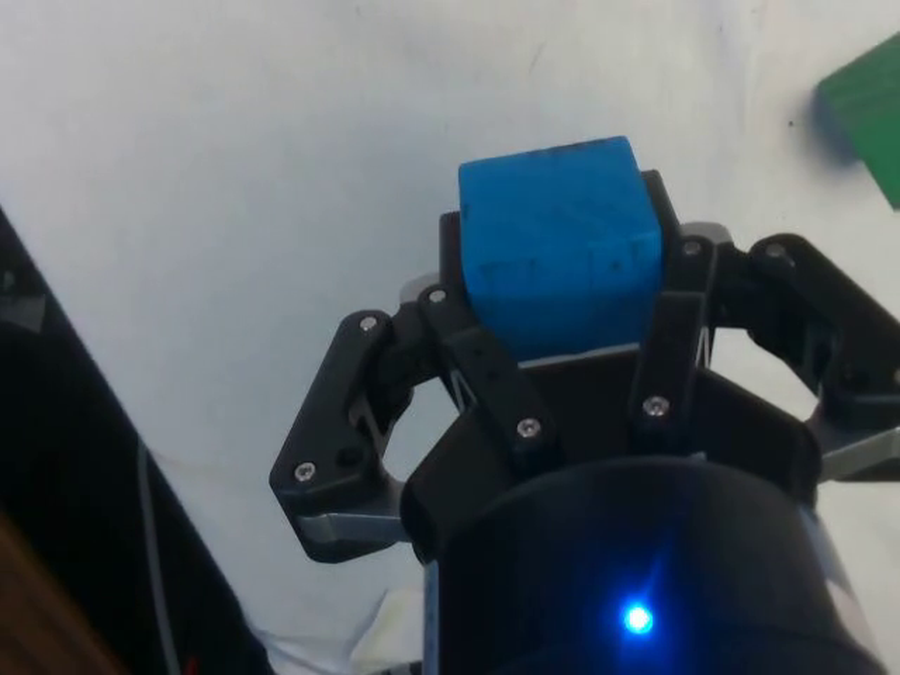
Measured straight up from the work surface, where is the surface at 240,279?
About 0.000 m.
